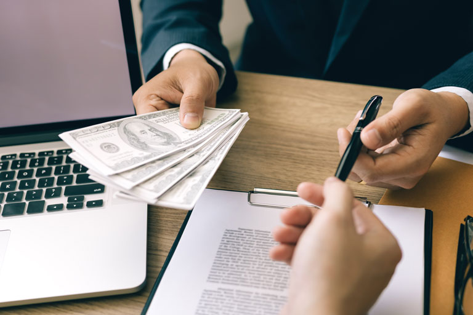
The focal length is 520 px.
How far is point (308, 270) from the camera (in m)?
0.34
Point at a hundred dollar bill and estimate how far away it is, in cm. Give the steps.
Location: (143, 138)
Opposite edges: (75, 150), (238, 117)
Size in pixels = √((238 − 75)² + (150 − 117)²) = 166 px
Real size ≈ 15.7 cm
Depth = focal length × real size ÷ size in pixels = 520 × 15.7 ÷ 166 = 49.2 cm
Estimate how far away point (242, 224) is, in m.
0.45
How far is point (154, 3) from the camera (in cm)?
68.8
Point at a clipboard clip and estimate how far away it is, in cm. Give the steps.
Location: (286, 194)
Opposite edges: (247, 197), (371, 203)
Size in pixels = √((371 − 247)² + (203 − 197)²) = 124 px
Real size ≈ 11.5 cm
Depth = focal length × real size ÷ size in pixels = 520 × 11.5 ÷ 124 = 48.2 cm
